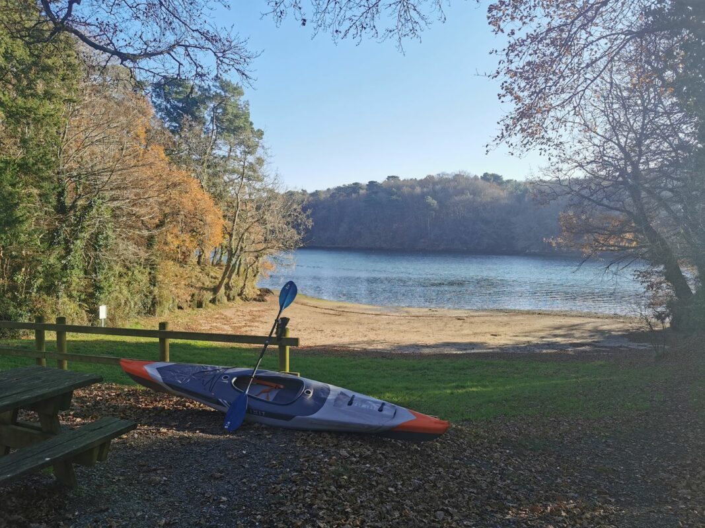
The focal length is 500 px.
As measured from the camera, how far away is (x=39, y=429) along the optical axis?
4.37 metres

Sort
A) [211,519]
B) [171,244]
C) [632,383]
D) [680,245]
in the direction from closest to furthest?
[211,519] → [632,383] → [680,245] → [171,244]

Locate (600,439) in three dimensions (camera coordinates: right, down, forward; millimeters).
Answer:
(3555, 2520, 7156)

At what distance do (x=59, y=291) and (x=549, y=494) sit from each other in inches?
617

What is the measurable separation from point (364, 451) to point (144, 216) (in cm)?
1750

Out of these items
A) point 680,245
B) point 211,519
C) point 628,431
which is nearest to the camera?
point 211,519

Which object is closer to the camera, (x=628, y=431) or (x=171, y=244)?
(x=628, y=431)

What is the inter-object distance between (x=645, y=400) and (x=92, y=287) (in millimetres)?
16967

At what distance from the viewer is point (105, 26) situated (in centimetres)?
650

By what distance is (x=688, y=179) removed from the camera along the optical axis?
487 inches

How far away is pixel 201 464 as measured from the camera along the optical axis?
185 inches

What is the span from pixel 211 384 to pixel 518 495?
12.7 ft

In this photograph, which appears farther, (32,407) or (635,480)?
(635,480)

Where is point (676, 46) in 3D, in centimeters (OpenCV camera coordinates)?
(532, -357, 820)

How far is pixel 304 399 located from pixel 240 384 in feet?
3.37

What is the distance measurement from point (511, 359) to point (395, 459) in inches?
439

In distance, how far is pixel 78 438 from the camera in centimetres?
376

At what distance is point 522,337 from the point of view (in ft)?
73.7

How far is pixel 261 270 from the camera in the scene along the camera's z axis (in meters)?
36.9

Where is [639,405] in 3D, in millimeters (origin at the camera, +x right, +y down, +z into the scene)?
(4991, 2467, 8703)

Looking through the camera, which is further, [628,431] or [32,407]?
[628,431]

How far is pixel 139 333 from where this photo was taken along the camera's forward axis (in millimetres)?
8117

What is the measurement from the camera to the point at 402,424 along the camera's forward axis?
5668 millimetres
